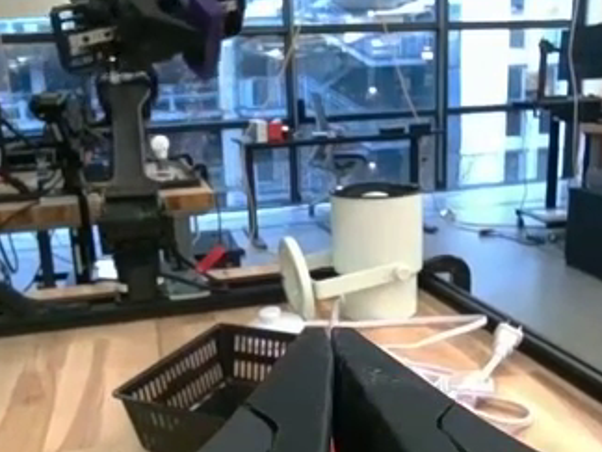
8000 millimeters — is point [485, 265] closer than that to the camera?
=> yes
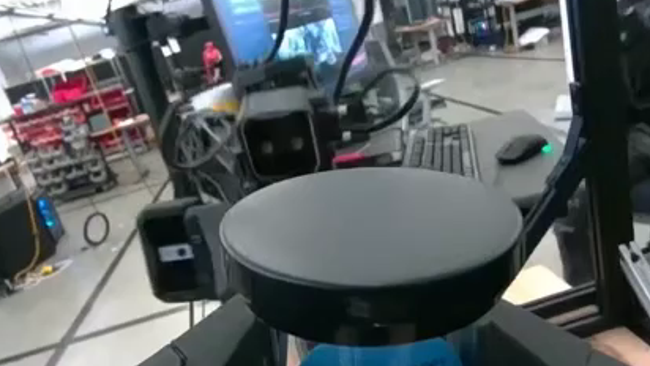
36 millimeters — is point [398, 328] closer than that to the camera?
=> no
